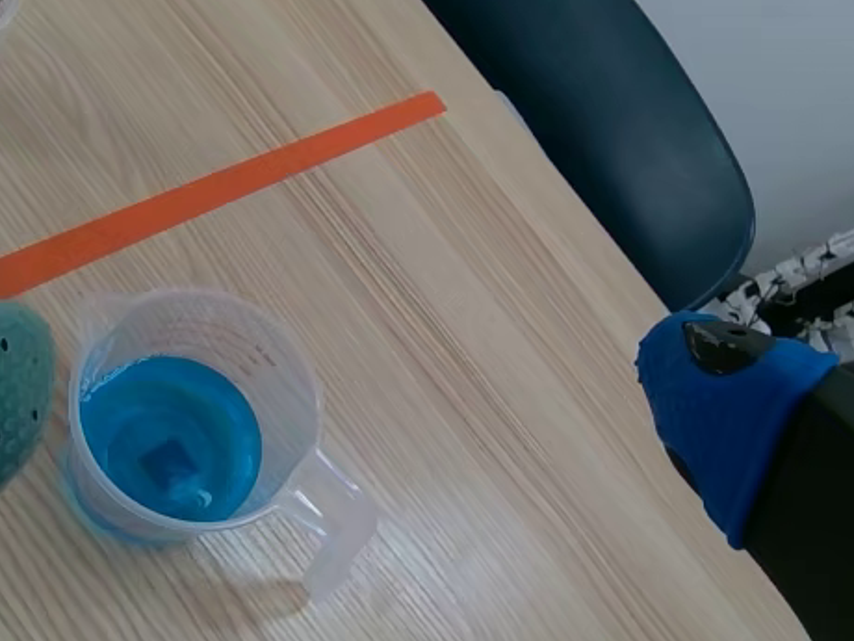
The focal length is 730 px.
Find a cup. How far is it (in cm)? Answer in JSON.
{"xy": [212, 329], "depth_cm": 30.2}
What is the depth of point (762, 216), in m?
1.672
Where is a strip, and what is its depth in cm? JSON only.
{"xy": [15, 274], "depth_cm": 33.8}
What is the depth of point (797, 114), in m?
1.424
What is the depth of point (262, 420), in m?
0.324
